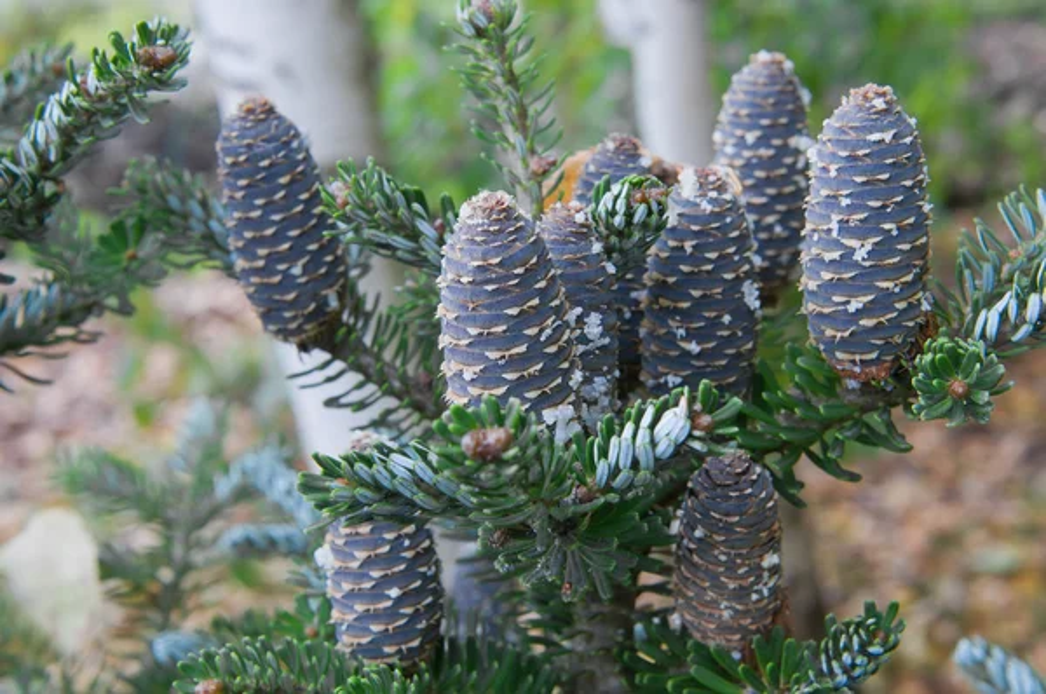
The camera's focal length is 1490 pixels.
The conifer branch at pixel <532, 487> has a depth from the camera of 27.8cm.
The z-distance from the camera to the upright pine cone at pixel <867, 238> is 32.0cm.
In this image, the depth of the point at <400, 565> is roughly 33.1cm.
